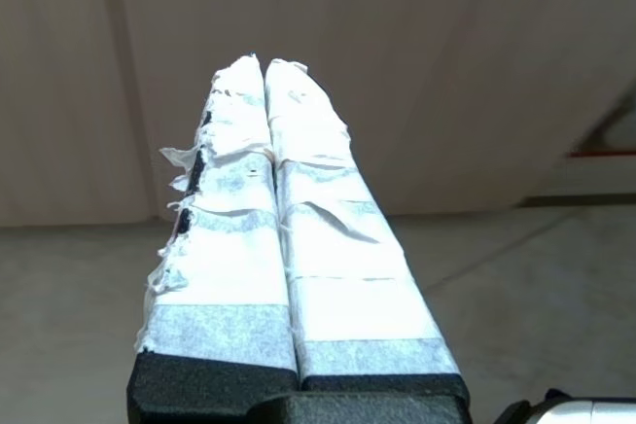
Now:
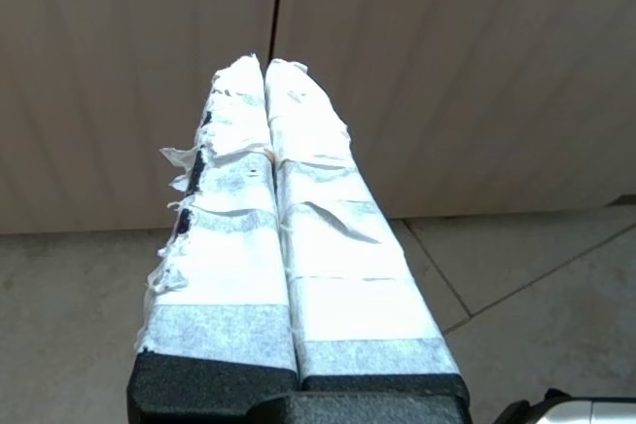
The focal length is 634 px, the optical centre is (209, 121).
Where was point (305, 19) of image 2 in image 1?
[146, 16]
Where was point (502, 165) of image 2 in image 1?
[395, 166]
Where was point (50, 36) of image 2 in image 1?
out of view
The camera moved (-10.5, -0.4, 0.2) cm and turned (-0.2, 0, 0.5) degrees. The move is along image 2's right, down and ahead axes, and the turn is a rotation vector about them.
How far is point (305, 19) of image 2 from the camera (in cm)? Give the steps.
In image 1: (146, 16)
Lens distortion: small
Without the rotation = (146, 16) rotated by (0.2, 0, -0.5) degrees = (145, 14)
Parallax in x = 145 - 305 = -160 px
Pixels from centre = 145 - 209 = -64 px
Depth = (focal length × move right - pixels from centre × move ahead) / parallax = (634 × (-10.5) - (-64) × 0.2) / (-160) = (-6657 - (-12.8)) / (-160) = -6644.2 / (-160) = 41.5 cm
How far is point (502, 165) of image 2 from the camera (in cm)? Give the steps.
In image 1: (395, 166)
Lens distortion: small
Without the rotation = (395, 166) rotated by (0.2, 0, -0.5) degrees = (395, 162)
Parallax in x = 395 - 502 = -107 px
Pixels from centre = 395 - 209 = 186 px
Depth = (focal length × move right - pixels from centre × move ahead) / parallax = (634 × (-10.5) - 186 × 0.2) / (-107) = (-6657 - 37.2) / (-107) = -6694.2 / (-107) = 62.6 cm
